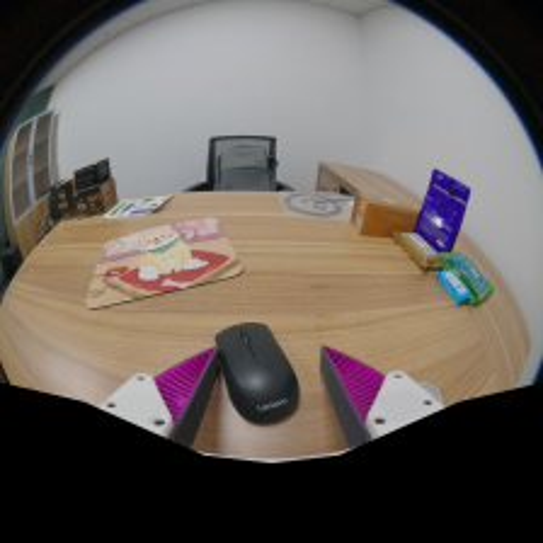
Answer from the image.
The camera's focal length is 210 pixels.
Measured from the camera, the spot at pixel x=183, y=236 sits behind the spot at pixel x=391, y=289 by 78 mm.
